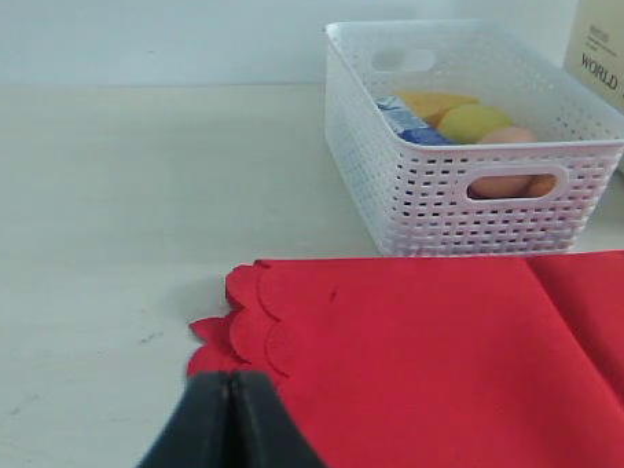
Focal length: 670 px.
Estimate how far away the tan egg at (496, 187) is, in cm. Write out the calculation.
True size ~ 3.5 cm
Opposite edges: (470, 189), (526, 185)
Size in pixels = sqrt((526 - 470)**2 + (189 - 185)**2) = 56 px
Depth = focal length * true size / size in pixels = 670 * 3.5 / 56 = 41.9 cm
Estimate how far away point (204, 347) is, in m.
0.365
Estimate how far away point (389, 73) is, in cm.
56.8
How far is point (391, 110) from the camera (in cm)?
49.9
